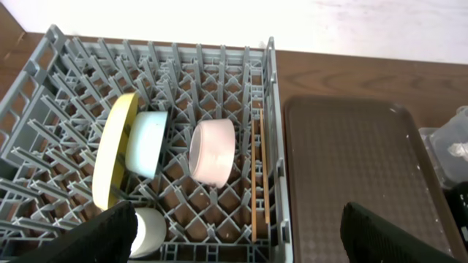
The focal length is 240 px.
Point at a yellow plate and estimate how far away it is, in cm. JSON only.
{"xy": [110, 167], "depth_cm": 28.9}
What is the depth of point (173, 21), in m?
0.594
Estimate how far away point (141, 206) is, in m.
0.415
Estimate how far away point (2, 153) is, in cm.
40.4
